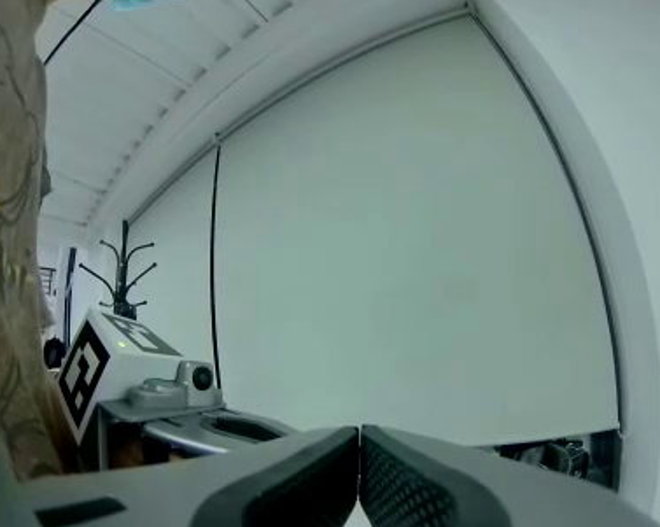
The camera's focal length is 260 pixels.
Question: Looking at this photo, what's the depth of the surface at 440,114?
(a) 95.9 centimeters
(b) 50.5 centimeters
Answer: (a) 95.9 centimeters

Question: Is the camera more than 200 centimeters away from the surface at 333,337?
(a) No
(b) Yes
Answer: (a) No

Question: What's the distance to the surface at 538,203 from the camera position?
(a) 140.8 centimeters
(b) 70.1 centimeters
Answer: (b) 70.1 centimeters

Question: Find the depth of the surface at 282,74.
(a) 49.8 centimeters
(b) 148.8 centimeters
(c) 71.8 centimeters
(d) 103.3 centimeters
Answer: (b) 148.8 centimeters

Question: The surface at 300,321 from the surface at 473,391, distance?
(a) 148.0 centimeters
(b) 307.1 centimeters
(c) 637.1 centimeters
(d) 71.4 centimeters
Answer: (d) 71.4 centimeters

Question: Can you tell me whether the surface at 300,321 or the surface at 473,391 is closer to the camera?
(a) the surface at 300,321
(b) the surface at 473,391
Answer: (b) the surface at 473,391

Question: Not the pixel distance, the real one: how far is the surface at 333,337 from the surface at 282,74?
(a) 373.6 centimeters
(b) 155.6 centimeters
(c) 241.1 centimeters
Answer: (b) 155.6 centimeters

